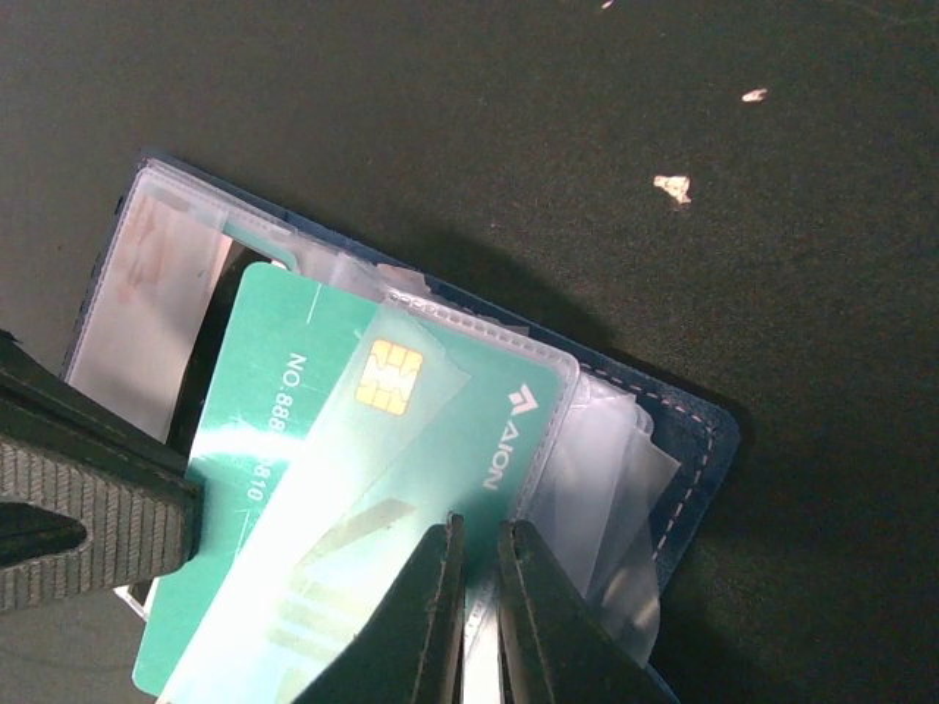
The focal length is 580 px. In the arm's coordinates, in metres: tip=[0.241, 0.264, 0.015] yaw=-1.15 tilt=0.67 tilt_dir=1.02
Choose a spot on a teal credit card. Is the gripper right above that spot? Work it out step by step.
Teal credit card: pixel (363, 418)
Spot straight below the gripper: (480, 553)
Gap right in the image ≈ -0.015 m
Gap up in the image ≈ 0.022 m
Image right, in the arm's axes = (cos(yaw), sin(yaw)) = (cos(-1.15), sin(-1.15)) = (0.408, -0.913)
Image up, in the arm's axes = (-sin(yaw), cos(yaw)) = (0.913, 0.408)
Move = gap right × image right + gap up × image up = -0.015 × (0.408, -0.913) + 0.022 × (0.913, 0.408) = (0.014, 0.023) m
Target = tip + move = (0.241, 0.264) + (0.014, 0.023) = (0.255, 0.287) m
Length of the move = √(0.014² + 0.023²) = 0.027 m
Lined up (within 0.02 m)? 0.027 ≥ 0.02, so no
